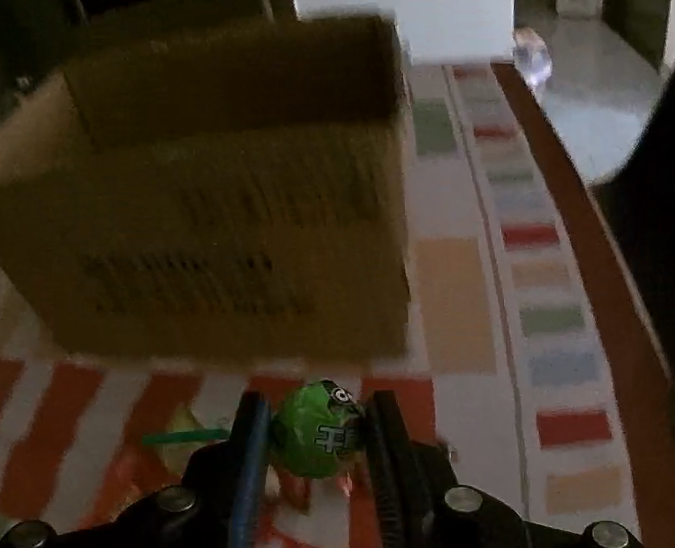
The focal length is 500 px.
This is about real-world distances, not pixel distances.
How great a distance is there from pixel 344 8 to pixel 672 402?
1.288 m

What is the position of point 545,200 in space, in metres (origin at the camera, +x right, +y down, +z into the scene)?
(0.162, -0.057, 0.360)

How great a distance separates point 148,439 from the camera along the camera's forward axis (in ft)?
0.814

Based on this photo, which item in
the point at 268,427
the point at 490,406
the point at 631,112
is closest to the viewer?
the point at 268,427

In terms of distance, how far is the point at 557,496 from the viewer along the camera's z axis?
209 mm

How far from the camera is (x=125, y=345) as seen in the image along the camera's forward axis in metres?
0.290

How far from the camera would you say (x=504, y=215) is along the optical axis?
0.355 meters

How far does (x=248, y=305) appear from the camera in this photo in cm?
24.8

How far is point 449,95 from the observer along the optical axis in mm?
501

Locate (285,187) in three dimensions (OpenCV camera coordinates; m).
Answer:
(-0.020, -0.034, 0.190)

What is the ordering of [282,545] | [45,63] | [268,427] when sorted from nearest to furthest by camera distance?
[268,427]
[282,545]
[45,63]

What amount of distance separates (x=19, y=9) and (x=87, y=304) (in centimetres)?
174.0

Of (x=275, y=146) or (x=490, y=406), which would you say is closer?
(x=275, y=146)

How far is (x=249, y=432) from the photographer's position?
0.322 ft

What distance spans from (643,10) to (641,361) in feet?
10.259

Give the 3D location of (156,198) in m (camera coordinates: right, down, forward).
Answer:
(-0.075, -0.032, 0.197)

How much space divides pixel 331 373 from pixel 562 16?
3527mm

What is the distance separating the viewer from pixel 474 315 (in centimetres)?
29.4

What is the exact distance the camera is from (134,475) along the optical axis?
24.1 centimetres

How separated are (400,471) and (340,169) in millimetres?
122

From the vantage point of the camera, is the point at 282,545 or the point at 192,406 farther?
the point at 192,406

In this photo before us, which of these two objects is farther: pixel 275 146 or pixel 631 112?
pixel 631 112

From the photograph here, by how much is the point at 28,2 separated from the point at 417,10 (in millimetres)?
1323
